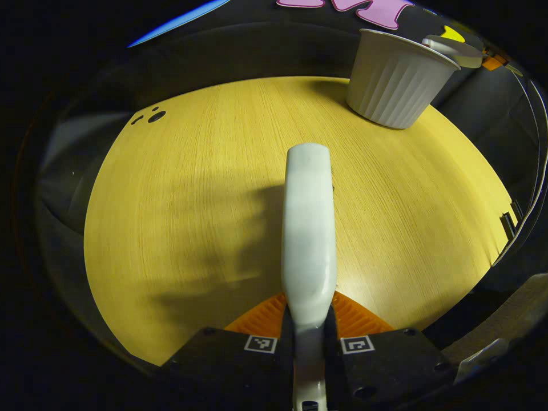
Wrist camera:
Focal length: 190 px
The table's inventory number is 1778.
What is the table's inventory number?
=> 1778
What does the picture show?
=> A wide-angle view of a gripper holding a long white object over a yellowish wooden tabletop, with a ribbed white container near the far edge.
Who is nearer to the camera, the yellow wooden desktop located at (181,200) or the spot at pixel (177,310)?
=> spot at pixel (177,310)
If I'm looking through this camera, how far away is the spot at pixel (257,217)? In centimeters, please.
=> 23.0
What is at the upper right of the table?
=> A ribbed white container
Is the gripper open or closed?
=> Closed around a white object
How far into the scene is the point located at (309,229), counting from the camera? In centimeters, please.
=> 11.2
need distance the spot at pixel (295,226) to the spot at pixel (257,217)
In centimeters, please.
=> 12.0
